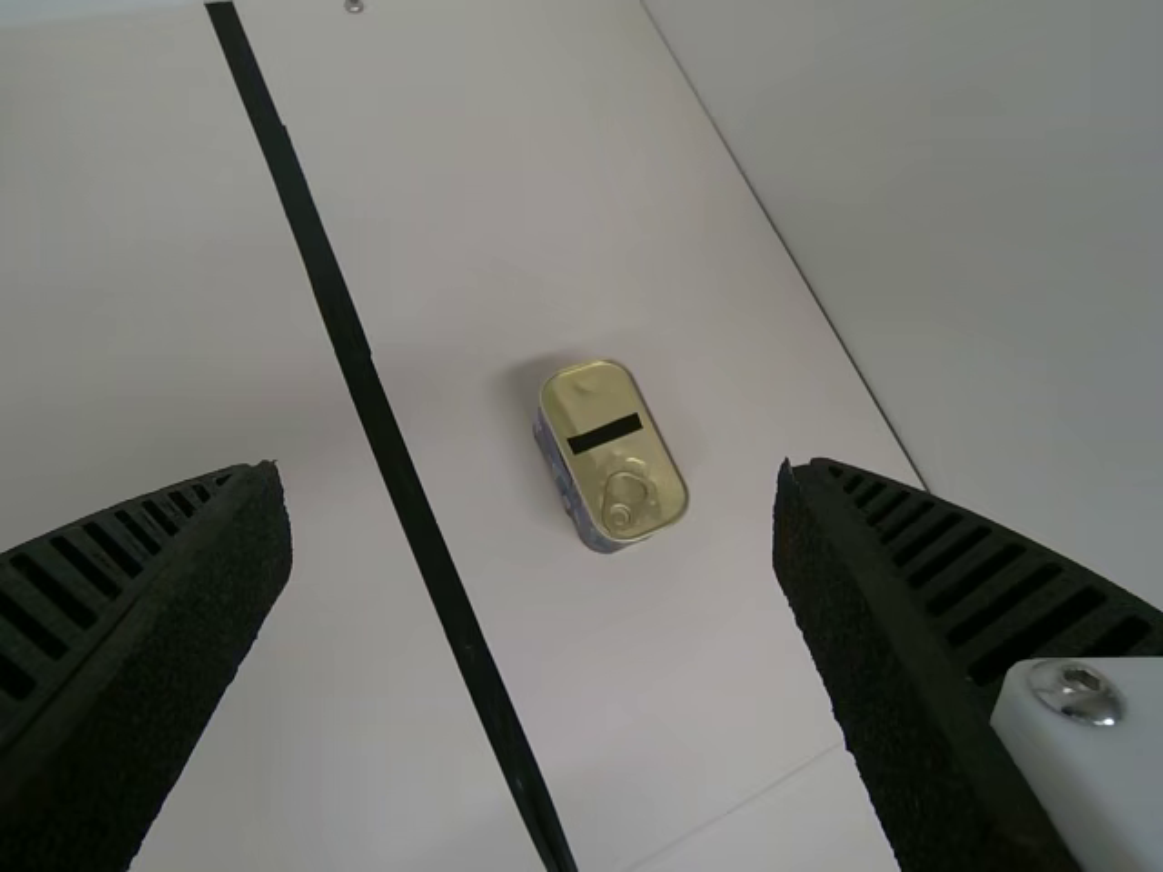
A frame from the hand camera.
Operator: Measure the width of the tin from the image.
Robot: 6.2 centimeters
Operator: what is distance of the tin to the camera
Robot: 38.1 centimeters
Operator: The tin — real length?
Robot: 10.0 centimeters
